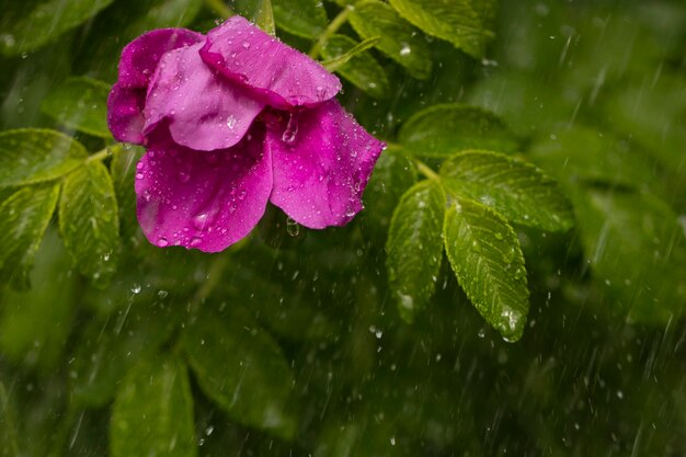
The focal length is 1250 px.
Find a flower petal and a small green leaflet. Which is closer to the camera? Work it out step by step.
Flower petal: at (267, 66), depth: about 28.8 cm
Small green leaflet: at (488, 264), depth: about 32.5 cm
Depths: 28.8 < 32.5
Closer to the camera: flower petal
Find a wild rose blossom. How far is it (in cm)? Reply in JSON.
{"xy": [235, 135], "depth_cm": 28.5}
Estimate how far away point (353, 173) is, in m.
0.29
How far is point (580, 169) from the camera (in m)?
0.38
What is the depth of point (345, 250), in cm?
38.6
